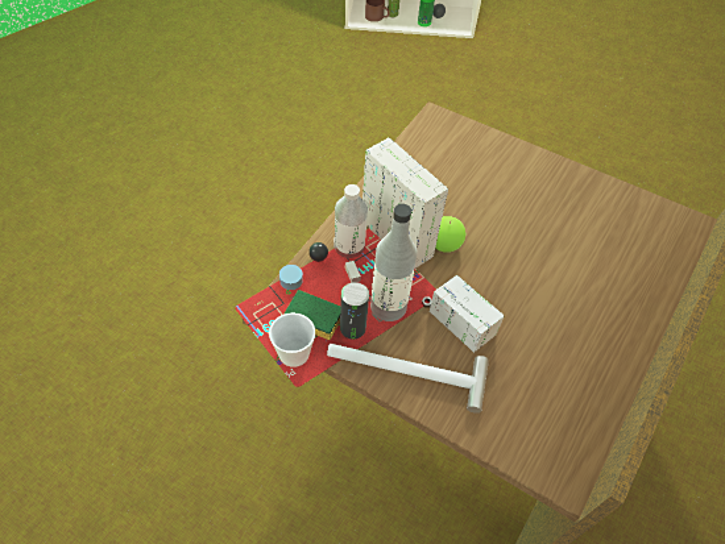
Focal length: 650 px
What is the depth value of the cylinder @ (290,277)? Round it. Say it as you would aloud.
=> four feet
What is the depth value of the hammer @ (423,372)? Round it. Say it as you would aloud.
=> four feet
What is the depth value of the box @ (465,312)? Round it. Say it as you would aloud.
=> four feet
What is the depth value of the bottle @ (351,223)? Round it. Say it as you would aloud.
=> four feet
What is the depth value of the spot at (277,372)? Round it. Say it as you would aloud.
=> seven feet
